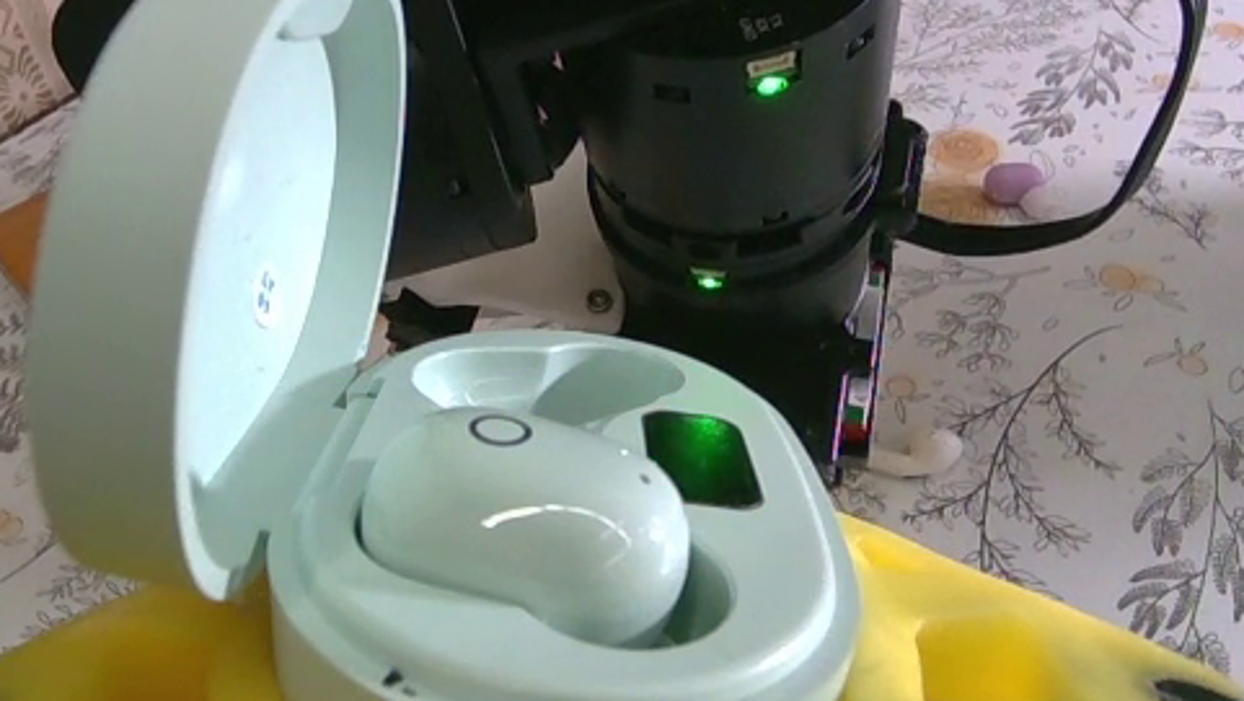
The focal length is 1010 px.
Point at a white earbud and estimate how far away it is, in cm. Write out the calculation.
Location: (539, 516)
Edge pixels: (378, 461), (685, 571)
Size in the image = √((685 - 378)² + (571 - 461)²) = 326 px
Physical size ≈ 2.0 cm
Depth = focal length · physical size / size in the image = 1010 · 2.0 / 326 = 6.2 cm
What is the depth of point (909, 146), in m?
0.220
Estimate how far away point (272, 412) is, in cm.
8.7
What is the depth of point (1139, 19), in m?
0.480
